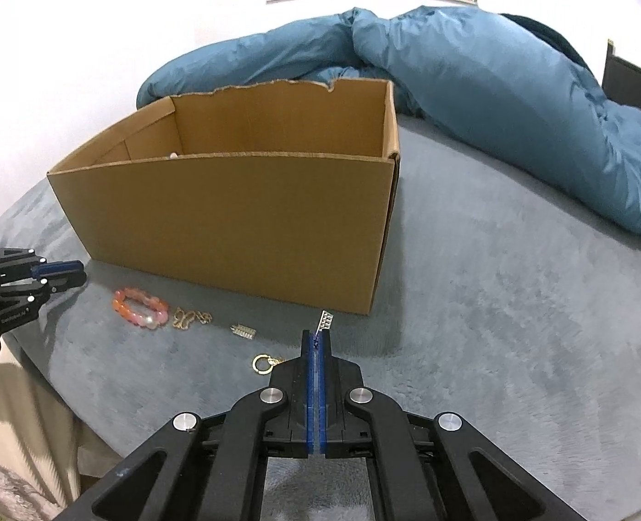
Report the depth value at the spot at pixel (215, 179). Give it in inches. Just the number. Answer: 5.0
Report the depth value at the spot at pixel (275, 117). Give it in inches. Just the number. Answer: 12.2
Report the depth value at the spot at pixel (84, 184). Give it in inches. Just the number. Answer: 6.0
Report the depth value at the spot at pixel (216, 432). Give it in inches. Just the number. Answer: 2.6
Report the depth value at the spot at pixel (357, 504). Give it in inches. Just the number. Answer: 3.9
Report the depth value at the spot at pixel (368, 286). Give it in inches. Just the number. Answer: 6.5
